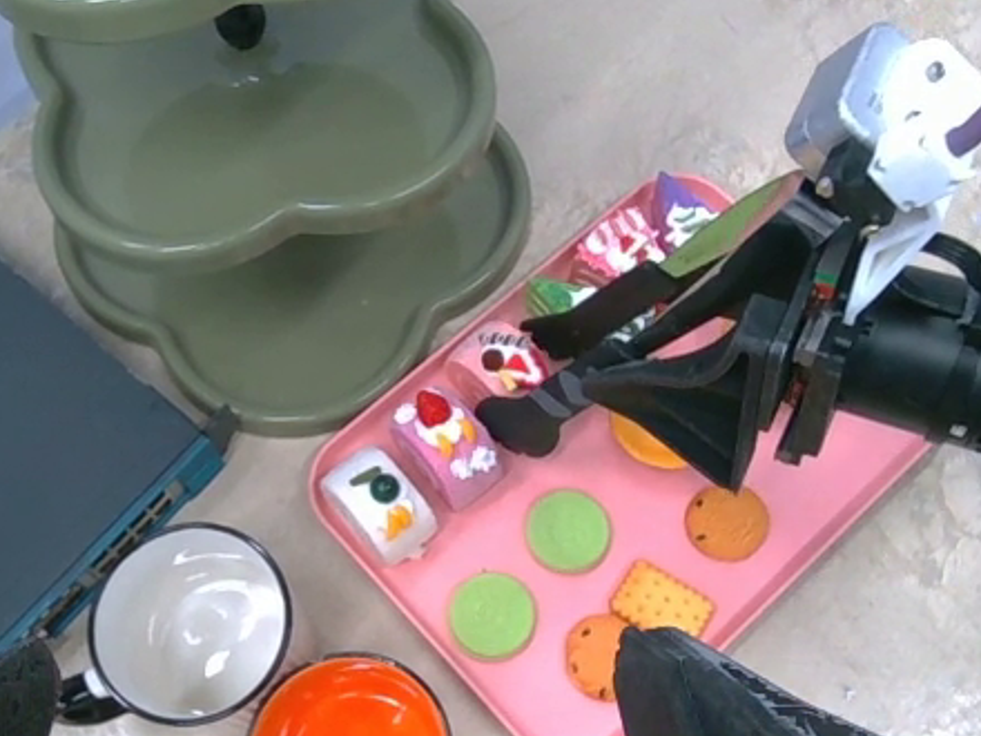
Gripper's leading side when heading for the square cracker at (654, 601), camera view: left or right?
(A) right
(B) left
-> A
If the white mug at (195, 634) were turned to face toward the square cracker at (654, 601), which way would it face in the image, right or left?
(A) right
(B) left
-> A
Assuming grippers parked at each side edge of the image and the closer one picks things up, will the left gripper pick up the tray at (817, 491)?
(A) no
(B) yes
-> A
